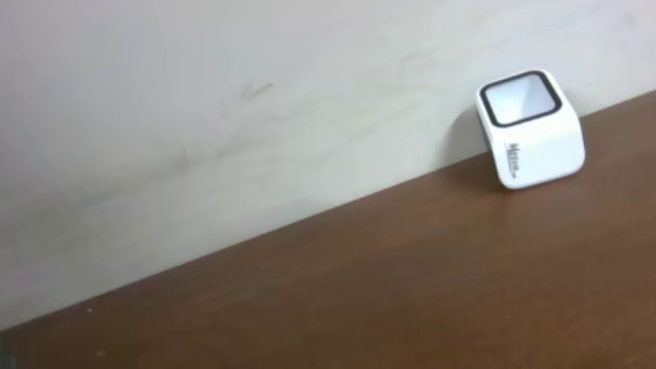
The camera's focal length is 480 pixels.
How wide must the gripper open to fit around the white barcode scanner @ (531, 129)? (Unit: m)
0.093 m

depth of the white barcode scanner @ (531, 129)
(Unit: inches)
19.1 in

